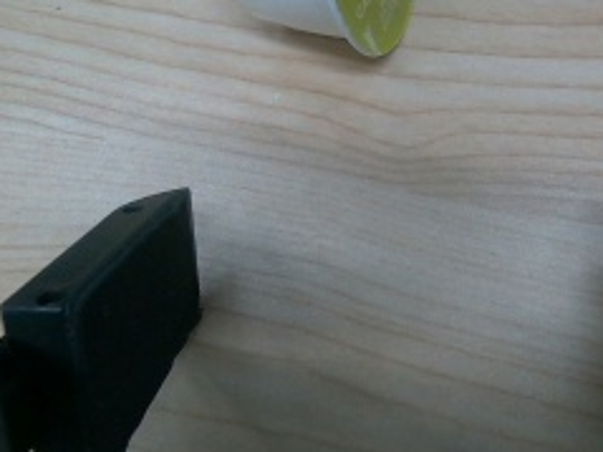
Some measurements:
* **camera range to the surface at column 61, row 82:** 131 mm
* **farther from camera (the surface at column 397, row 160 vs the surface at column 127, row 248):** The surface at column 397, row 160
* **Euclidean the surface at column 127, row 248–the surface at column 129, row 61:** 75 mm
